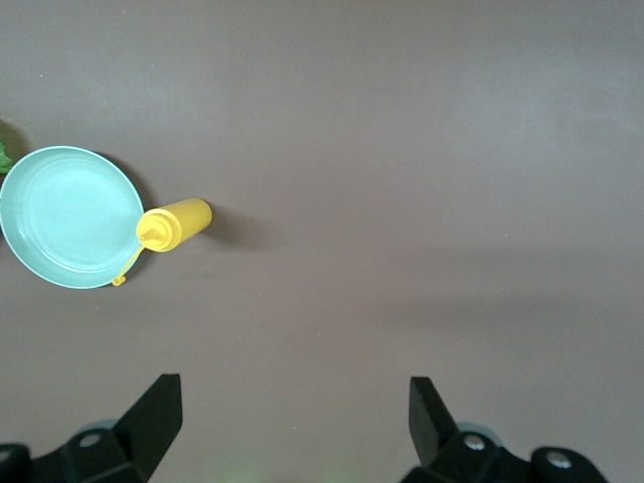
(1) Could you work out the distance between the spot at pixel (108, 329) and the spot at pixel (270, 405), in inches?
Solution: 11.1
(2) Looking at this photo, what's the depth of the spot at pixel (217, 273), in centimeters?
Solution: 58.0
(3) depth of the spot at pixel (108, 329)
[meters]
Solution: 0.601
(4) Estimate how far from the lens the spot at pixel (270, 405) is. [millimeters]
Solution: 629
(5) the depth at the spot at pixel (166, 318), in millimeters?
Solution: 596
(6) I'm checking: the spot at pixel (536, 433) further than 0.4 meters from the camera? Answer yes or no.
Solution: yes
